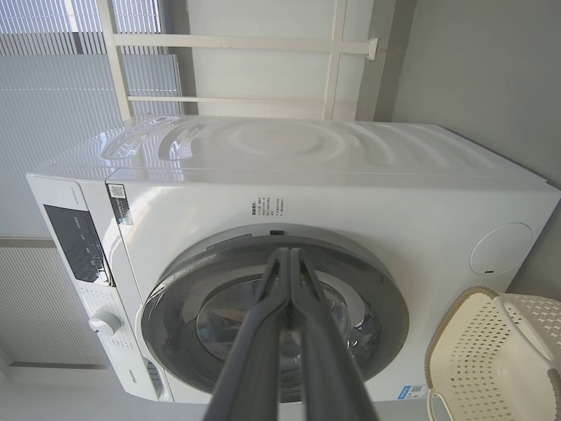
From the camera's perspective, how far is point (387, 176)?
434mm

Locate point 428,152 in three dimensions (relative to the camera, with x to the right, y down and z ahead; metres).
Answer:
(0.284, -0.111, 0.537)

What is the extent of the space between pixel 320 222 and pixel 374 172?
0.384ft

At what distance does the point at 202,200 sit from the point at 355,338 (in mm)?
371

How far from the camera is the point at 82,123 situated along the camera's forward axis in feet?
3.81

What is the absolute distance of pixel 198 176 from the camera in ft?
1.36

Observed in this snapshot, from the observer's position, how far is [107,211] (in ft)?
1.37

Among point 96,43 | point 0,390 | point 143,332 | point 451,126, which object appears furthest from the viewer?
point 0,390

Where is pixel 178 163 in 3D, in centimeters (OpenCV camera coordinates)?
(-16.0, -7.4, 45.1)

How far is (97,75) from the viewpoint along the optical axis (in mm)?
1081

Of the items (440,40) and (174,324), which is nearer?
(174,324)

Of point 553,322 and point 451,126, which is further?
point 451,126

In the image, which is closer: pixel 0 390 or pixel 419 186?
pixel 419 186

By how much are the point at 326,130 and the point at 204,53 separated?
0.70 m

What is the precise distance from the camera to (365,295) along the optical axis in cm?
44.3

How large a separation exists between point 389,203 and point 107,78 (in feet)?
3.88

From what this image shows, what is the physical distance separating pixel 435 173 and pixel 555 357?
27.9 cm

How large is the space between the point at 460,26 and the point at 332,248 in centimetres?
71.9

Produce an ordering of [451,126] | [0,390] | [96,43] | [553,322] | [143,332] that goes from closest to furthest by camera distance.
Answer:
[553,322], [143,332], [451,126], [96,43], [0,390]

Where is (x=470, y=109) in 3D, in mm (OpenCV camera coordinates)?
(450, -238, 658)

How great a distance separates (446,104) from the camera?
2.457 ft

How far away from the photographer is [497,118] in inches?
22.69

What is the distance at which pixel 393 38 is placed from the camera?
3.101 feet
